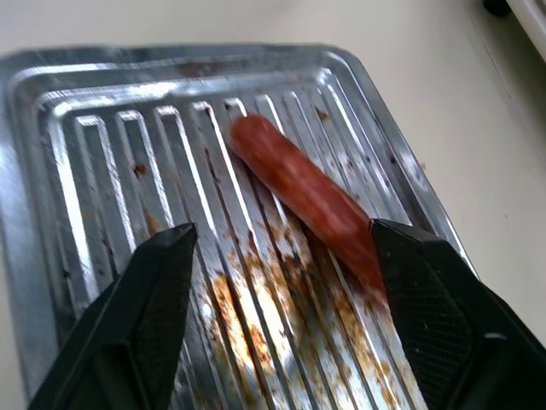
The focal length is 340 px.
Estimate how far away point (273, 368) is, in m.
0.110
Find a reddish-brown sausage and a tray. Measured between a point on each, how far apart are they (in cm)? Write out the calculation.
Reddish-brown sausage: pixel (319, 202), depth ≈ 12.0 cm
Tray: pixel (116, 157), depth ≈ 11.4 cm
Difference across the image ≈ 7.2 cm
Depth difference = 12.0 - 11.4 = 0.6 cm
Distance = √(difference across the image² + depth difference²) = √(7.2² + 0.6²) = 7.2 cm
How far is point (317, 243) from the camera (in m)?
0.131
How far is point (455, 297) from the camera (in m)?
0.062
